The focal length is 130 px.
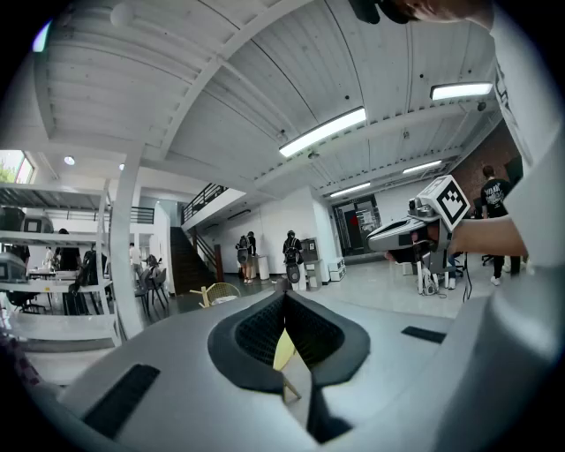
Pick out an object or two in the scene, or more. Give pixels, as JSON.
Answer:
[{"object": "yellow table", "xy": [283, 351]}]

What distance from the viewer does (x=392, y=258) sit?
0.233m

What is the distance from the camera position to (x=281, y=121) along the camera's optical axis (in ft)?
5.107

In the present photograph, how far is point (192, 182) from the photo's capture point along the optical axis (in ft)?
18.817

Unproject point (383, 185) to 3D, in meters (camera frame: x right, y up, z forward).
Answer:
(3.757, 1.484, 4.152)

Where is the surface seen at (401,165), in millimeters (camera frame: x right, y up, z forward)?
(3377, 1715, 2850)

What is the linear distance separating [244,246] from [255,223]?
3.180 ft

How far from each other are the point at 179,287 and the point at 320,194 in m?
5.009

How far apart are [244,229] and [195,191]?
4178mm

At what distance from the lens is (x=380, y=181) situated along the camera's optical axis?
3740mm

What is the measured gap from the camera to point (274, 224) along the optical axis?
4.195 meters

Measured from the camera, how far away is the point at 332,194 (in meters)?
3.691

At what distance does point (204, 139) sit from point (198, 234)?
4.497 m

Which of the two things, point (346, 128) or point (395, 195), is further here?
point (395, 195)

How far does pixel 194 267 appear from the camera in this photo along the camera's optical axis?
3.785 metres

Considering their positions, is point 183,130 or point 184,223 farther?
point 184,223

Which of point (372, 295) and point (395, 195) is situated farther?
point (395, 195)

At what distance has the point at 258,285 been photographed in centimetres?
329.1
